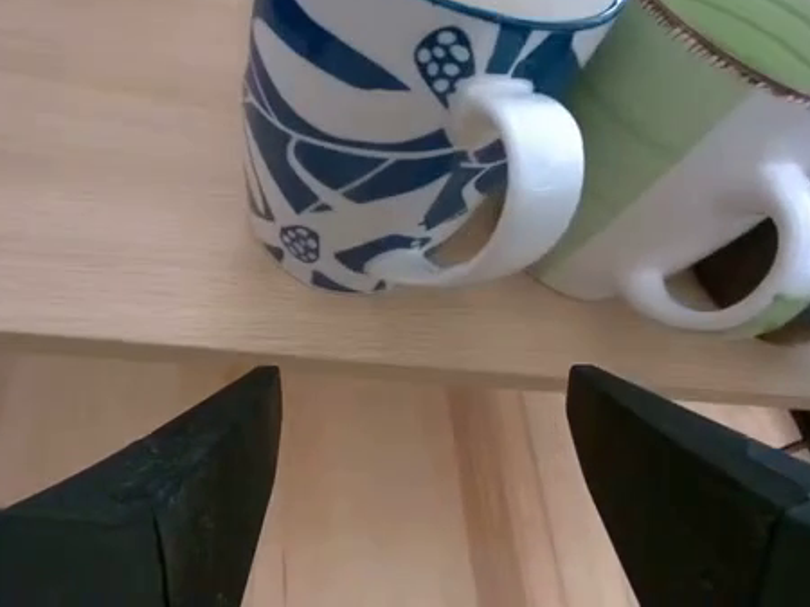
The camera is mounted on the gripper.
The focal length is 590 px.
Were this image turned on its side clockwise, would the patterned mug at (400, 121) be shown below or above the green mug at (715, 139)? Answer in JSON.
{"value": "above"}
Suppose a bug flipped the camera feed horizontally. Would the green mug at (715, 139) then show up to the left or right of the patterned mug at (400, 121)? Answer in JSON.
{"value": "left"}
